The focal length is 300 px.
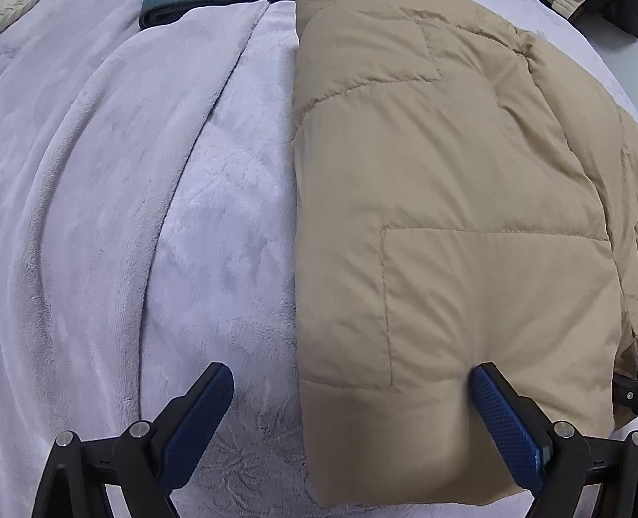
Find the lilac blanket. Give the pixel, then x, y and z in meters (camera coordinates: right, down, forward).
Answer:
(101, 190), at (-0.162, -0.053, 0.179)

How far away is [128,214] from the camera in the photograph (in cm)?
17.7

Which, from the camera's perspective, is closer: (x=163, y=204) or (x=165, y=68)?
(x=163, y=204)

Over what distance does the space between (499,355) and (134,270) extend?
0.20 m

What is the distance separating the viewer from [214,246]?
0.603 ft

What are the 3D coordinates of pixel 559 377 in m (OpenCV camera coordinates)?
(0.101, 0.049, 0.092)

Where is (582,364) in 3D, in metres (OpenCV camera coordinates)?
(0.117, 0.046, 0.092)

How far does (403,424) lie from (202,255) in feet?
0.49

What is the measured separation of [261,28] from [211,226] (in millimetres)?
260

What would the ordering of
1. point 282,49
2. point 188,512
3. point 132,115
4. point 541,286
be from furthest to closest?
point 282,49 > point 132,115 > point 188,512 > point 541,286

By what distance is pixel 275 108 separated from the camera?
235 mm

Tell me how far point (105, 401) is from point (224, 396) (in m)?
0.11

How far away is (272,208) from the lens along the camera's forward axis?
19.6cm

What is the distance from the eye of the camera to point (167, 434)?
6.7cm

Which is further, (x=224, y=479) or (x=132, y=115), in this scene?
(x=132, y=115)

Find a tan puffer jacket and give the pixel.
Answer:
(446, 190)

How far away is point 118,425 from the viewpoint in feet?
0.45

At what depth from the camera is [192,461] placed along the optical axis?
0.236 feet

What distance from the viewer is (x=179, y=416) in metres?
0.07
